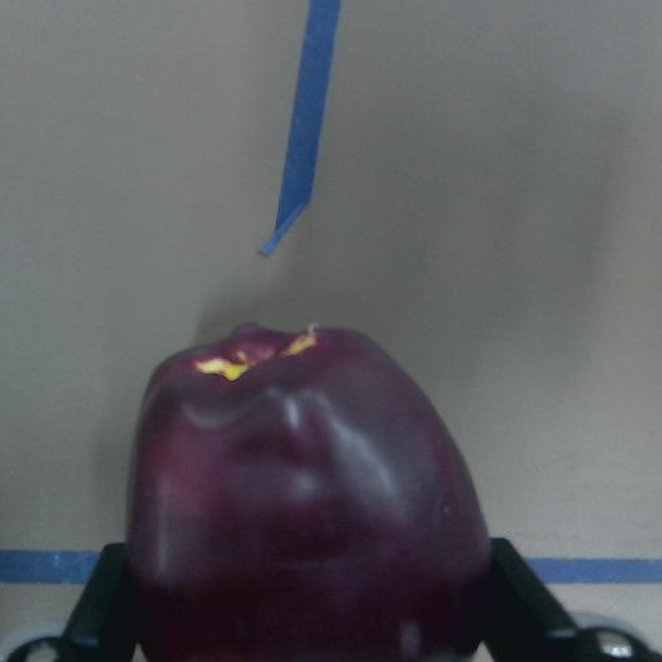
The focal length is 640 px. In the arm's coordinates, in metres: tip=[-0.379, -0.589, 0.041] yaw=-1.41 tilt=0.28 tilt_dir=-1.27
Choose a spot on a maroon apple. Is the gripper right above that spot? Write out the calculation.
Maroon apple: pixel (306, 527)
Going straight down, the gripper lands at: (303, 562)
Error right in the image ≈ -0.005 m
Error up in the image ≈ 0.015 m
Image right, in the arm's axes = (cos(yaw), sin(yaw)) = (cos(-1.41), sin(-1.41)) = (0.160, -0.987)
Image up, in the arm's axes = (-sin(yaw), cos(yaw)) = (0.987, 0.160)
Move = error right × image right + error up × image up = -0.005 × (0.160, -0.987) + 0.015 × (0.987, 0.160) = (0.014, 0.007) m
Goal = tip + move = (-0.379, -0.589) + (0.014, 0.007) = (-0.365, -0.582) m
Distance to move = √(0.014² + 0.007²) = 0.016 m
Lined up (within 0.02 m)? 0.016 < 0.02, so yes
